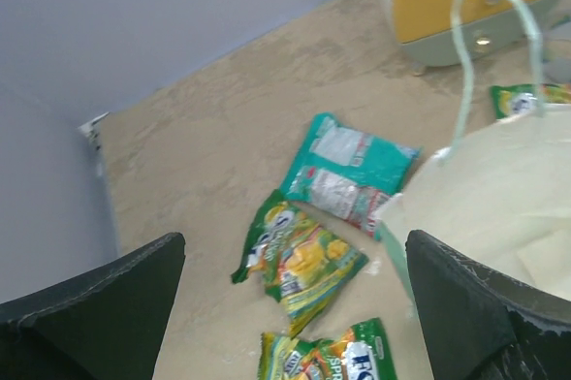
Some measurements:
(1) sideways offset the teal packet seen at <345, 171> vs gripper
Solution: Right 4.9 cm
(2) Before grasping the green snack packet seen at <345, 371>, does the gripper need to go left? Reply YES or NO.
Solution: NO
(3) How much does the wrist need to advance for the fingertips to be even with the teal packet seen at <345, 171>?
Solution: Around 25.3 cm
